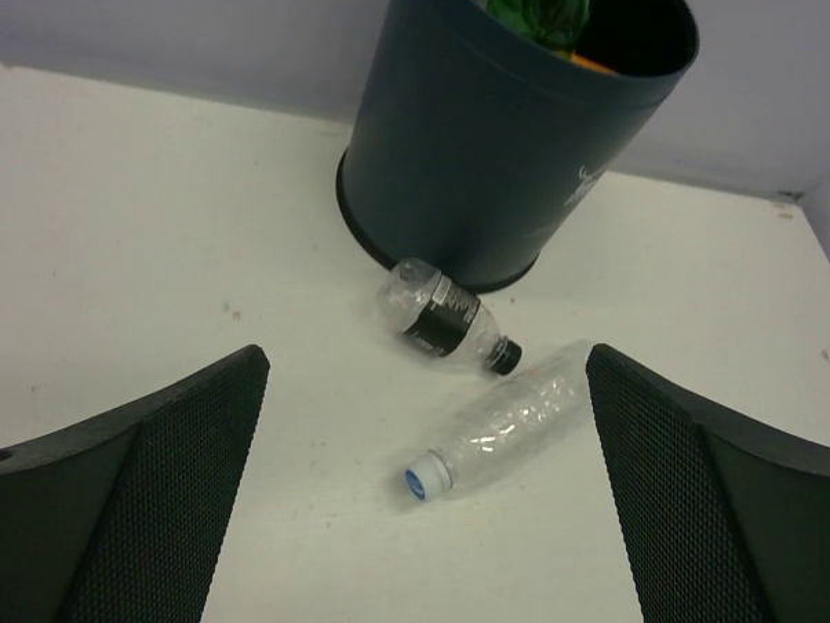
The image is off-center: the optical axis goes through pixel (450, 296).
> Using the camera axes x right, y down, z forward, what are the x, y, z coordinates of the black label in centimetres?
(-0.9, 2.7, 43.9)
